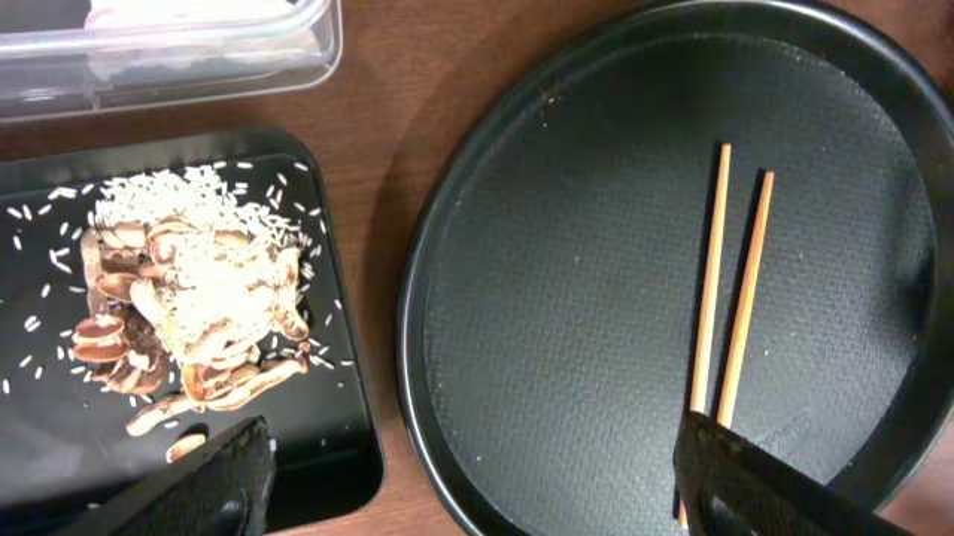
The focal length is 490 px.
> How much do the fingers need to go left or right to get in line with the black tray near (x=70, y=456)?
20.9 centimeters left
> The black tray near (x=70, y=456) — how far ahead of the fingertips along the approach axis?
10.7 centimeters
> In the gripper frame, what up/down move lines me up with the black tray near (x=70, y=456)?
12.2 centimeters down
